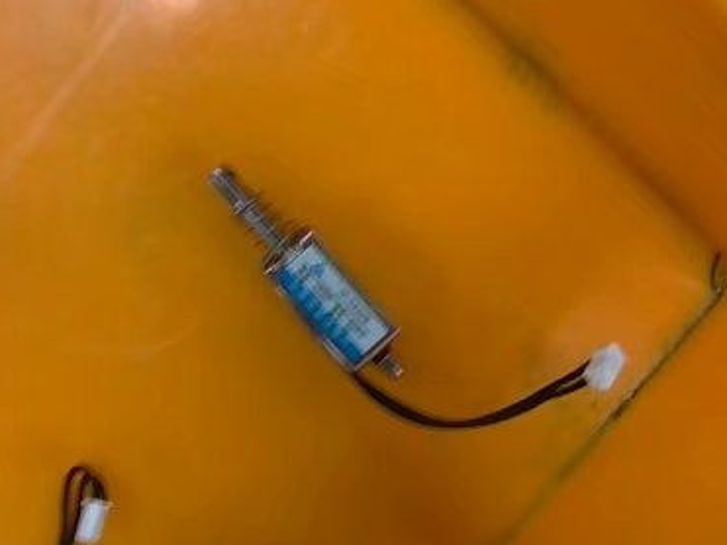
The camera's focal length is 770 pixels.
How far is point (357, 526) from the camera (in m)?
0.193
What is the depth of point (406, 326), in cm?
18.5
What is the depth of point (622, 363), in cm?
19.5
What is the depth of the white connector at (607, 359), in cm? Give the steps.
True size ≈ 1.3 cm
Opposite edges: (593, 389), (616, 343)
Size in pixels = √((616 - 593)² + (389 - 343)²) = 51 px
Distance from the camera = focal length × true size / size in pixels = 770 × 1.3 / 51 = 19.6 cm
